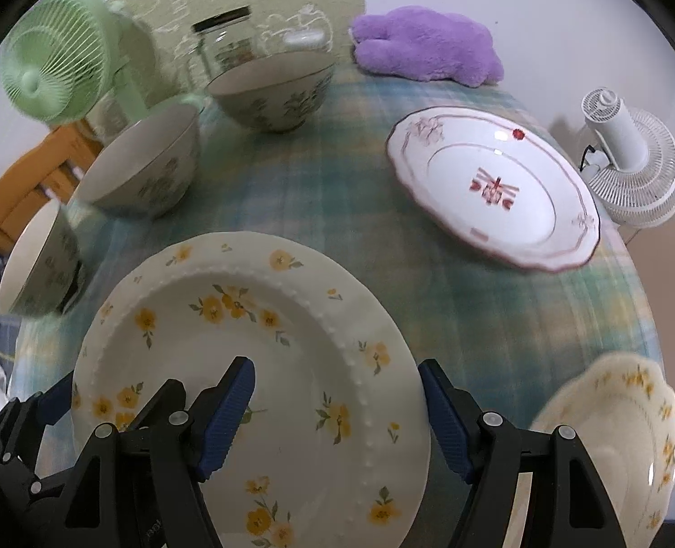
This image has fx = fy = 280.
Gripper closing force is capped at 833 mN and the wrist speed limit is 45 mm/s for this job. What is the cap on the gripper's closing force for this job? The gripper's closing force is capped at 833 mN.
How much distance lies between the point at pixel (495, 185) and the surface at (308, 321), point to point? Approximately 0.184 meters.
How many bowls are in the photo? Three bowls
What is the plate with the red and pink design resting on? It is resting on a table covered with a plaid cloth.
What's the distance from my viewpoint to the point at pixel (495, 185)? Approximately 0.191 meters.
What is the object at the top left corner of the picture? It is a light green fan.
what depth is the surface at (339, 211) at Approximately 0.193 meters.
